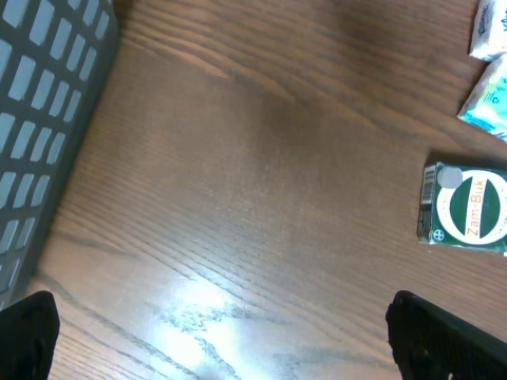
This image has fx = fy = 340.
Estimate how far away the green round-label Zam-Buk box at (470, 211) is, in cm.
25.9
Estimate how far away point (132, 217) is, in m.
0.314
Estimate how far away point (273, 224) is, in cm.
29.8
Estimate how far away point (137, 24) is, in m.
0.324
